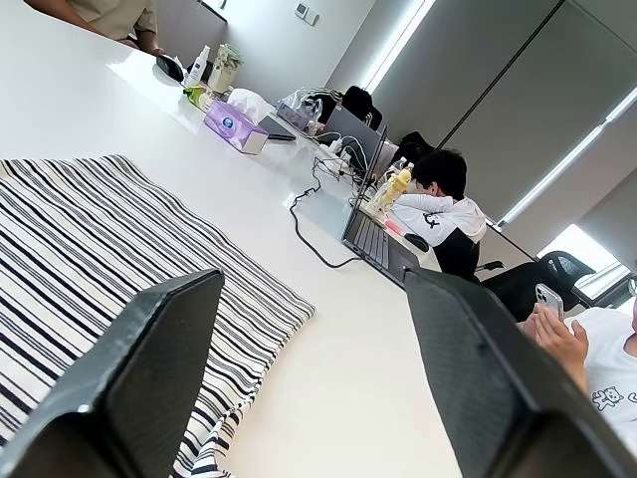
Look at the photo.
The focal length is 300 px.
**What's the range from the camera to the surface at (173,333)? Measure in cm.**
Roughly 6.9cm.

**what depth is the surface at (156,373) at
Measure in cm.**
Roughly 6.3cm.

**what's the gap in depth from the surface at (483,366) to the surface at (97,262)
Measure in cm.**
Roughly 18.3cm.

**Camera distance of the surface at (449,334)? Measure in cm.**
Roughly 7.2cm.

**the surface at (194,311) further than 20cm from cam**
No.

